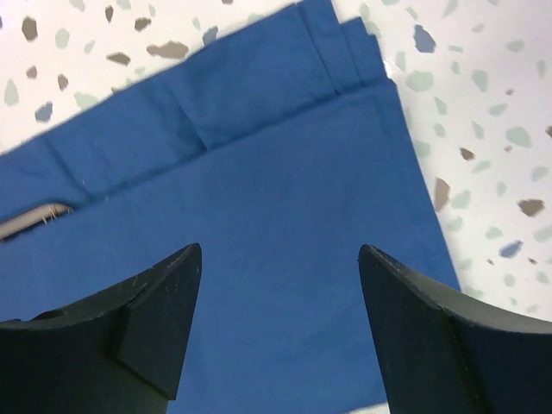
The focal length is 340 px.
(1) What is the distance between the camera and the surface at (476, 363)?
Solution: approximately 0.061 meters
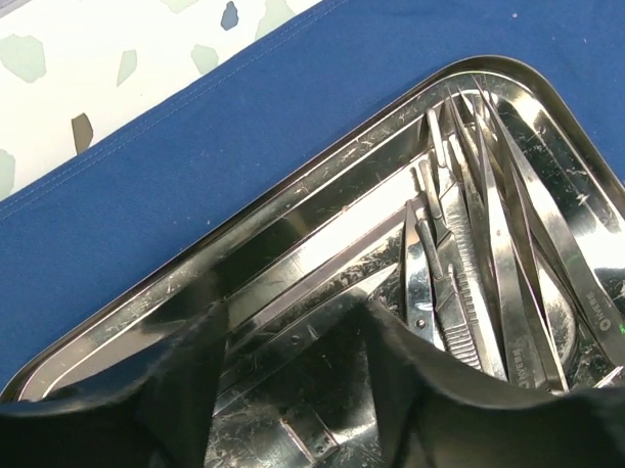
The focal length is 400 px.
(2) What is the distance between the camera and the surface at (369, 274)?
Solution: approximately 0.155 meters
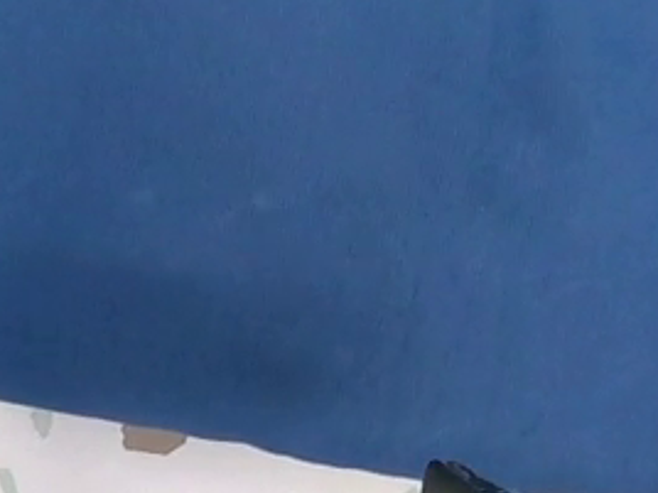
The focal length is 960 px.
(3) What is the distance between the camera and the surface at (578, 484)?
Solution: approximately 0.215 meters
